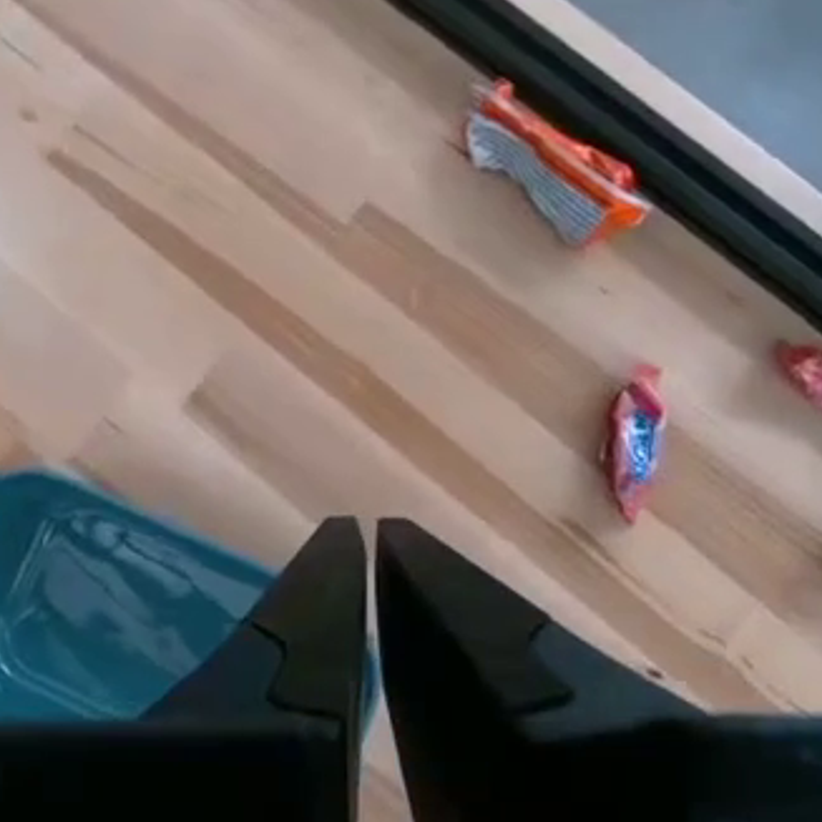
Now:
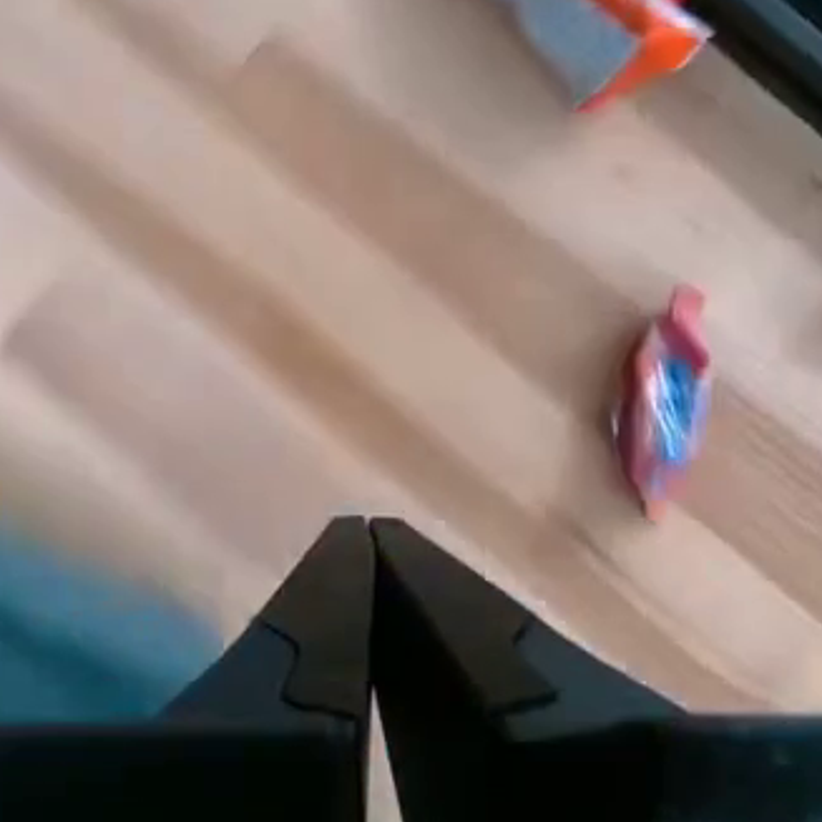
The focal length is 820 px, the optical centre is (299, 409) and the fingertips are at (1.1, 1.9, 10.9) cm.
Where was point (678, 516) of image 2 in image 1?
[647, 519]
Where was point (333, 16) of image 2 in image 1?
[410, 193]
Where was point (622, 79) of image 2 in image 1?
[599, 233]
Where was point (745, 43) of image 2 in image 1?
[679, 210]
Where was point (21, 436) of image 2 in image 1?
[197, 463]
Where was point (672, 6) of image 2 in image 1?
[627, 190]
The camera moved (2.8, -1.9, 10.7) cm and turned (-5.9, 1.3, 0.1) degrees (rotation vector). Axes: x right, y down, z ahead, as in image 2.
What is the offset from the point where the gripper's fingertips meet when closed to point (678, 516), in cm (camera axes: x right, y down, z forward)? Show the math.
In image 1: (647, 519)
Lens distortion: small
With the camera's turn undone = (647, 519) rotated by (5.9, -1.3, -0.1) degrees = (623, 433)
Disparity in y = 433 - 516 = -83 px
Pixels from centre = 433 - 409 = 24 px
Depth = (focal length * move down - pixels from centre * move ahead) / disparity = (820 * (-1.9) - 24 * 10.7) / (-83) = (-1558 - 256.8) / (-83) = -1814.8 / (-83) = 21.9 cm
Right of the camera = (x - centre x) * depth / focal length = (678 - 299) * 21.9 / 820 = 10.1 cm
Down from the camera = (y - centre y) * depth / focal length = (516 - 409) * 21.9 / 820 = 2.9 cm
Offset = (right, down, depth) - fingertips = (10.1, 2.9, 21.9) - (1.1, 1.9, 10.9) = (9.0, 1.0, 11.0) cm
Between the fingers? no
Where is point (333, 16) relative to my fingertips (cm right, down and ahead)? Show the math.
In image 1: (410, 193)
Lens distortion: small
With the camera's turn undone = (410, 193) rotated by (5.9, -1.3, -0.1) degrees = (394, 100)
Disparity in y = 100 - 16 = 84 px
Pixels from centre = 100 - 409 = -309 px
Depth = (focal length * move down - pixels from centre * move ahead) / disparity = (820 * (-1.9) - (-309) * 10.7) / 84 = (-1558 - (-3306.3)) / 84 = 1748.3 / 84 = 20.8 cm
Right of the camera = (x - centre x) * depth / focal length = (333 - 299) * 20.8 / 820 = 0.9 cm
Down from the camera = (y - centre y) * depth / focal length = (16 - 409) * 20.8 / 820 = -10.0 cm
Offset = (right, down, depth) - fingertips = (0.9, -10.0, 20.8) - (1.1, 1.9, 10.9) = (-0.2, -11.9, 9.9) cm
Between the fingers? no
